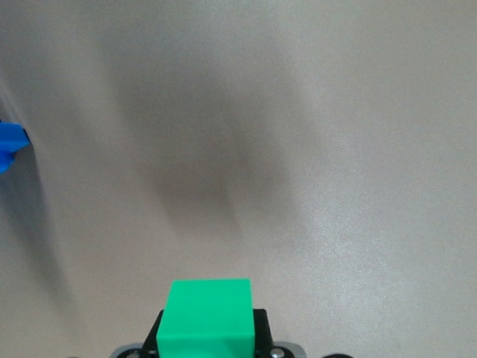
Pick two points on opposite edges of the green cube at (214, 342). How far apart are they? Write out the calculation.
Actual size ~ 3.4 cm
Edge pixels: (156, 342), (254, 342)
Size in pixels = 254 - 156 = 98 px
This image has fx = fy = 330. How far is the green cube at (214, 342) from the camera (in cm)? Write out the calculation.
Distance from the camera = focal length * actual size / size in pixels = 330 * 3.4 / 98 = 11.4 cm
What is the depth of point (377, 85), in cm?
22.4
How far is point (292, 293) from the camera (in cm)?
25.2
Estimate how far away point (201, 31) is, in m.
0.233
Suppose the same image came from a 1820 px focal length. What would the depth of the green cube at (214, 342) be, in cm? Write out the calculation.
Distance from the camera = focal length * actual size / size in pixels = 1820 * 3.4 / 98 = 63.1 cm
